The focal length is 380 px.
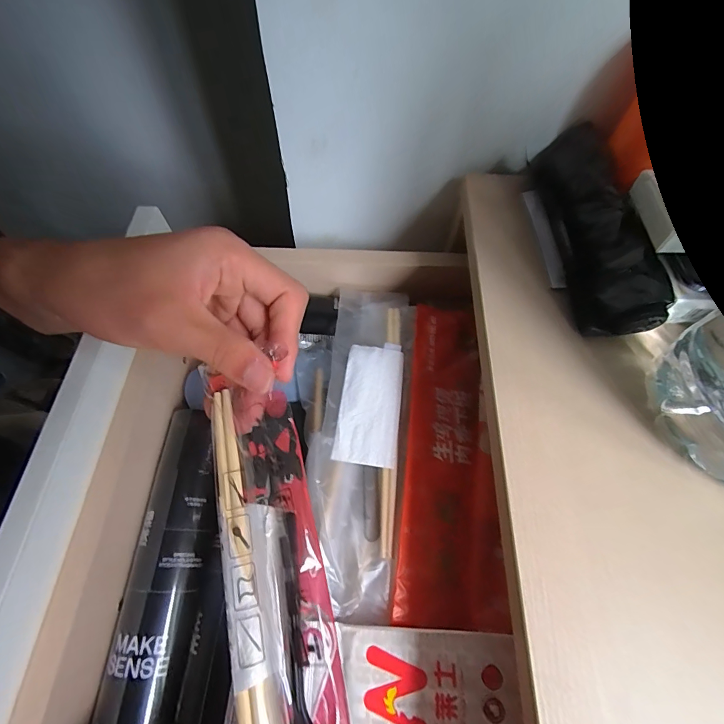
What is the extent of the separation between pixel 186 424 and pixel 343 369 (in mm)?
126

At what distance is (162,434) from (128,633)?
0.124 metres

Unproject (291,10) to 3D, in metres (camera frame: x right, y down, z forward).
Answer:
(-0.042, -0.210, 0.227)

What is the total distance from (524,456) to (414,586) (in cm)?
10.9

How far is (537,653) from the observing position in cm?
16.1

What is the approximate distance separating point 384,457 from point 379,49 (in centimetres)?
27.7

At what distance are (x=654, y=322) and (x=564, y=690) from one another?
0.190m

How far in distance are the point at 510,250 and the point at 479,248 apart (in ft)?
0.069

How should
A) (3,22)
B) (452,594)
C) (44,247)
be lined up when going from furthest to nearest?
(3,22), (452,594), (44,247)

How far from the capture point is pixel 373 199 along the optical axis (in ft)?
1.151

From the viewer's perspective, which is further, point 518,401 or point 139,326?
point 518,401

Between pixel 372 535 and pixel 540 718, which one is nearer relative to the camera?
pixel 540 718

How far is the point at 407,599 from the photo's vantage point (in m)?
0.231

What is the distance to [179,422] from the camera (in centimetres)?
28.9

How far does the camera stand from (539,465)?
19.7cm

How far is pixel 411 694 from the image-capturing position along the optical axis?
209 millimetres

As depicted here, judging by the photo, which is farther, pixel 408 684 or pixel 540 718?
pixel 408 684

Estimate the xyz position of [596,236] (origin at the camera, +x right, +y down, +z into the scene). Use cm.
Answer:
(14.6, -7.8, 23.6)

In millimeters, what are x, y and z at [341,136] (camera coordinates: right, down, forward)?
(-17, -178, 301)

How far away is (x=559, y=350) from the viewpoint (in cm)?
22.9

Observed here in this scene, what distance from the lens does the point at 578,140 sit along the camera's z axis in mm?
266

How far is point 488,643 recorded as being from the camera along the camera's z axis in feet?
0.698

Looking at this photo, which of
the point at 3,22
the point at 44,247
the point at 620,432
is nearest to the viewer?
the point at 44,247
